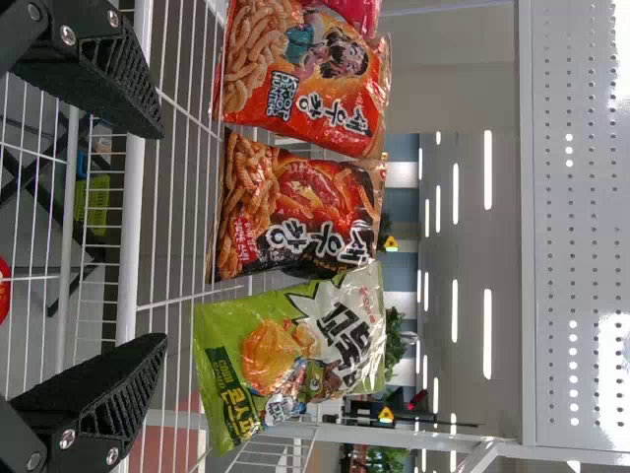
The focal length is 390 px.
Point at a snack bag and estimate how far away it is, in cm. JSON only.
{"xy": [277, 352], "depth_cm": 39.6}
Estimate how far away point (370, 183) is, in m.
0.47
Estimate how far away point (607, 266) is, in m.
0.45
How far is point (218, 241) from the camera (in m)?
0.41
